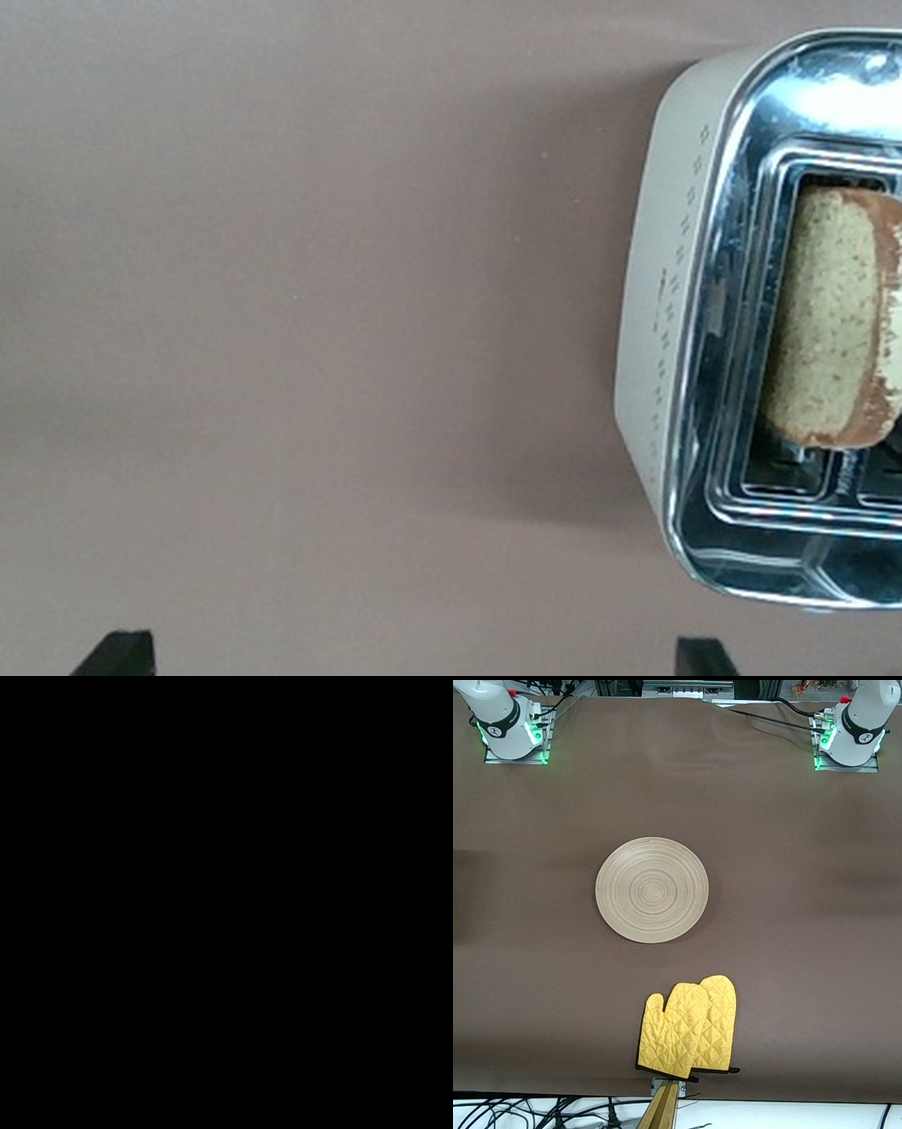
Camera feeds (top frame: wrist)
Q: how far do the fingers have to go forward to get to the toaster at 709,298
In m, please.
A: About 0.206m, forward only.
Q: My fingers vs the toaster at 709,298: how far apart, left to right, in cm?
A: Around 10.7cm right.
